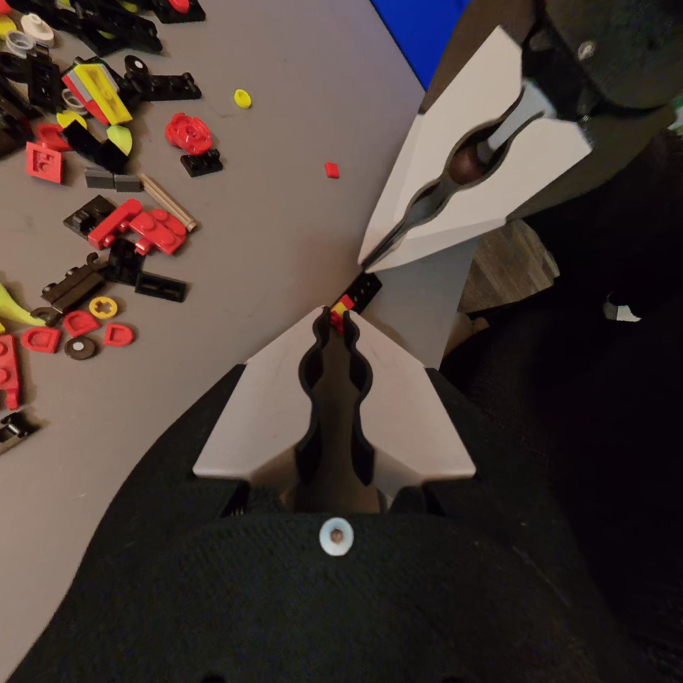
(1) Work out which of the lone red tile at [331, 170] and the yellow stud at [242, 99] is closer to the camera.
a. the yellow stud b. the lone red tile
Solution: a
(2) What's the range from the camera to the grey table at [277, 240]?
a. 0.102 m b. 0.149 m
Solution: b
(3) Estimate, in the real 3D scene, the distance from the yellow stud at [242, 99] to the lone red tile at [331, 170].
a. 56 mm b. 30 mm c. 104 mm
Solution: a
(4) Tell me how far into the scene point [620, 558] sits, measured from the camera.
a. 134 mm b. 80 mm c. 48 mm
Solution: a
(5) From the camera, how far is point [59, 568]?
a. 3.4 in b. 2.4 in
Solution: a
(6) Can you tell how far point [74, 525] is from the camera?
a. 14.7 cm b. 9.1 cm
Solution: b
